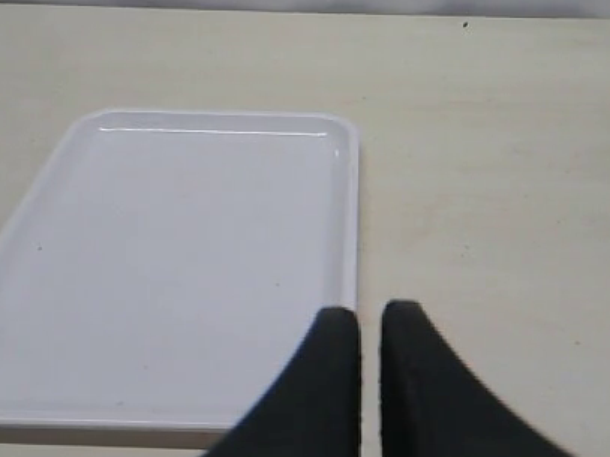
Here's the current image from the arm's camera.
Question: What's the z-distance of the point at (89, 224) from the camera?
Answer: 0.446 meters

Question: How far back from the lens is the point at (502, 235)?
Answer: 0.436 meters

Question: Could you tell me how far apart the point at (89, 224) and the point at (158, 162) really are?
Answer: 0.071 meters

Question: So how far away from us is the point at (510, 87) in this picture?
Answer: 0.580 meters

Question: Quick one: depth of the point at (95, 5)?
Answer: 0.713 meters

Question: Distance of the point at (158, 162) from camera < 1 meter?
Answer: yes

